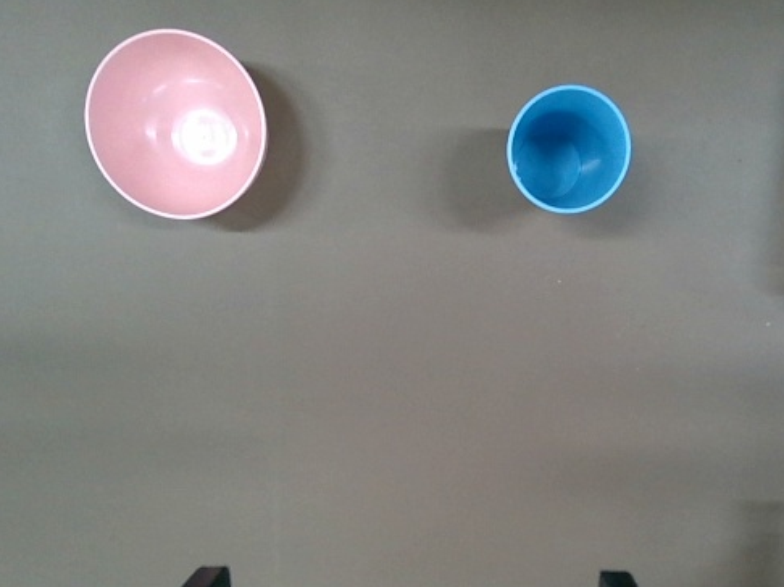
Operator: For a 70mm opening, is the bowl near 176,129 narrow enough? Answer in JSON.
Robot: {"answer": false}
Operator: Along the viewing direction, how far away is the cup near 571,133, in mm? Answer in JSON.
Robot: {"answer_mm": 489}
